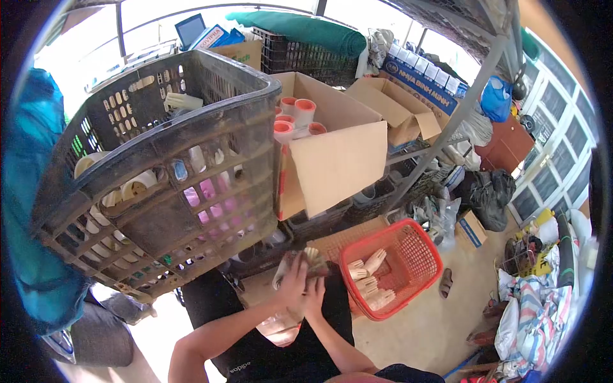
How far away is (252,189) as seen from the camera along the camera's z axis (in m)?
0.260

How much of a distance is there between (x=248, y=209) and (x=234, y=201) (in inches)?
1.61

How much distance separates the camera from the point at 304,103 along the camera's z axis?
0.466 m

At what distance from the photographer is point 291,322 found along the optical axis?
35.10 inches

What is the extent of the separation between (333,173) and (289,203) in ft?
0.349

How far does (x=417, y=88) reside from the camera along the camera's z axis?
2.124 ft

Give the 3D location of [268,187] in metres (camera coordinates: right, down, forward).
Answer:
(-0.052, -0.007, 0.288)

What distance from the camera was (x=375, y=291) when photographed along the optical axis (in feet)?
2.351

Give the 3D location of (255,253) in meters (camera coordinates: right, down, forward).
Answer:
(-0.219, 0.276, 0.842)

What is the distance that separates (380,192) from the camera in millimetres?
1100

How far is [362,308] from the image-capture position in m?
0.563

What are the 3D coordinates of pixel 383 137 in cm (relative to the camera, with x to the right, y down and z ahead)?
(16.0, -10.9, 36.1)

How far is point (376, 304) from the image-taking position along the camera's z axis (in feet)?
2.129

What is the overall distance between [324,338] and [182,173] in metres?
0.499

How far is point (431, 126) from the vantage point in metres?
0.509
